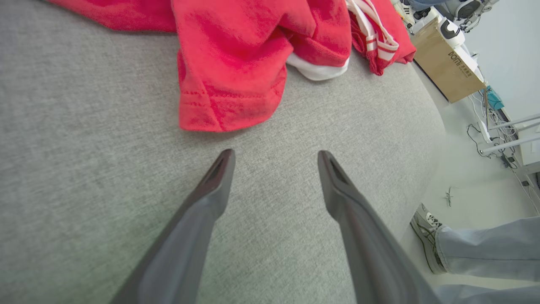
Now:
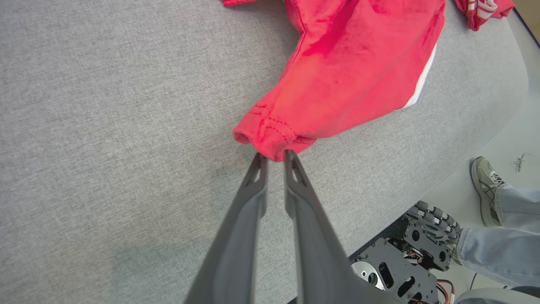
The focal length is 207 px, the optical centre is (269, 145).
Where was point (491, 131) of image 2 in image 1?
[420, 198]
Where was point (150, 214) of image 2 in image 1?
out of view
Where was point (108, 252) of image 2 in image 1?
out of view
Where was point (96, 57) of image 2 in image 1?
out of view
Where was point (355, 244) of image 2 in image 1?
out of view
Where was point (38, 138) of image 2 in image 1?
out of view
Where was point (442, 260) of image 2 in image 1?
out of view
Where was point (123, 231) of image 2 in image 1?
out of view
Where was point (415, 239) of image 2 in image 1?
out of view
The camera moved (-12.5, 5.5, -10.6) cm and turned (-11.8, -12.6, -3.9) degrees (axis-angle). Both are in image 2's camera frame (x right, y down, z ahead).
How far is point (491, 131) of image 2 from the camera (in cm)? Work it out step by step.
Same point in image 1: (420, 198)
Lens distortion: too large to triangulate
Estimated depth ≈ 32.8 cm
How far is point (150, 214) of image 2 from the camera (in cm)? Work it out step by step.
Same point in image 1: out of view, so can't triangulate
Estimated depth ≈ 14.6 cm
